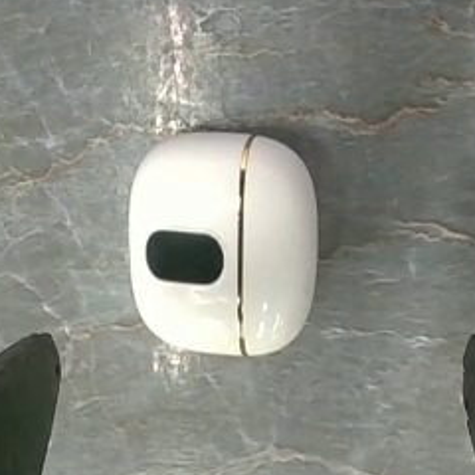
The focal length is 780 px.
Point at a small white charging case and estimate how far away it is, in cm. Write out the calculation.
Position in the image: (222, 210)
Endpoints: (223, 133), (223, 353)
Span in pixels = 353 − 133 = 220 px
Real span ≈ 5.2 cm
Depth = focal length × real span ÷ span in pixels = 780 × 5.2 ÷ 220 = 18.4 cm
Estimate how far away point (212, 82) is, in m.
0.19
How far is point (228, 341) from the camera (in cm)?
18.4
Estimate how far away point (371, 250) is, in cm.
19.2
